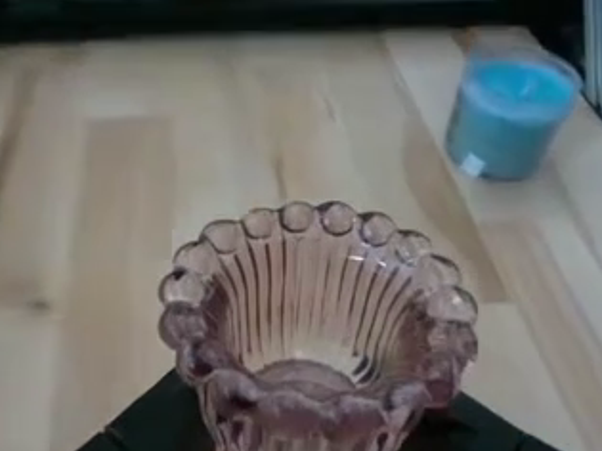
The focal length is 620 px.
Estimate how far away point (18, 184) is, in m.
0.288
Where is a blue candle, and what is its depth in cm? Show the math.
Position in the image: (520, 86)
Endpoints: (490, 177), (531, 53)
Apparent size = √((531 − 490)² + (177 − 53)²) = 131 px
Actual size ≈ 6.0 cm
Depth = focal length × actual size / apparent size = 620 × 6.0 / 131 = 28.4 cm
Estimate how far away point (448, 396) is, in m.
0.078
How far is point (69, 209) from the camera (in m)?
0.277
